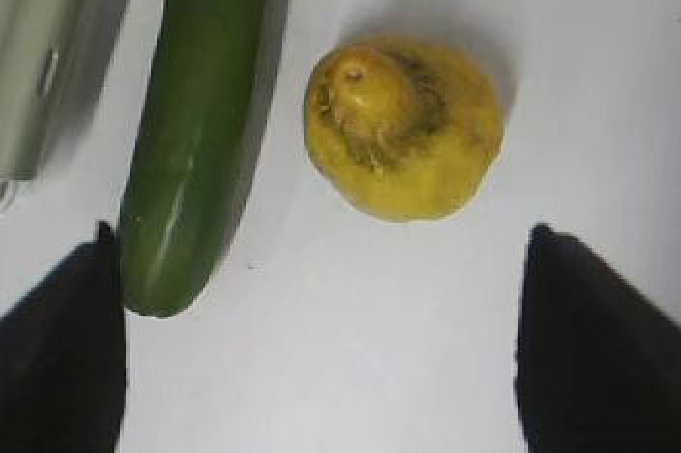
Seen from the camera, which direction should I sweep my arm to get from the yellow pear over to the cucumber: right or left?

Left.

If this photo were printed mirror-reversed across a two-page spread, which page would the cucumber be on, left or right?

Right.

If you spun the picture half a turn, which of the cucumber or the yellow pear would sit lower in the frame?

The yellow pear.

